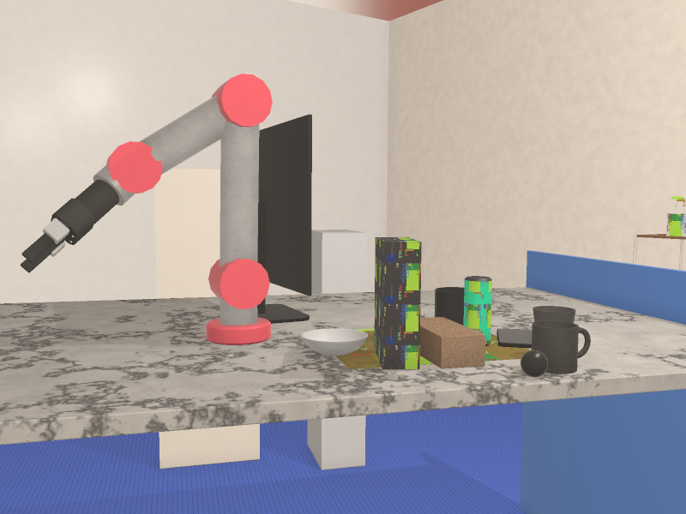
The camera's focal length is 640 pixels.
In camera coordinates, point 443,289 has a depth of 1.42m.
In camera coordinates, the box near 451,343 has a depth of 1.08m.
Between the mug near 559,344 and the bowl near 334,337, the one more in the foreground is the mug.
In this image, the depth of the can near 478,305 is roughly 1.23m.
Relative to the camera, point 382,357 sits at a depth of 1.07m.
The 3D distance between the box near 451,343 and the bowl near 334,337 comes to 0.26m.
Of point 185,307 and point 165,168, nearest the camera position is point 165,168.
